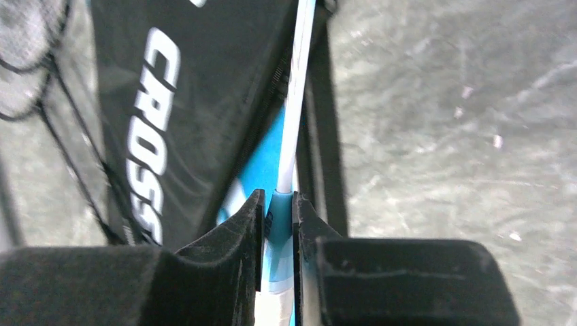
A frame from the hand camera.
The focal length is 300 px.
end effector to the black cover located at (229, 35) axial (cm):
15.0
side offset the black cover located at (229, 35) (cm):
left 4.7
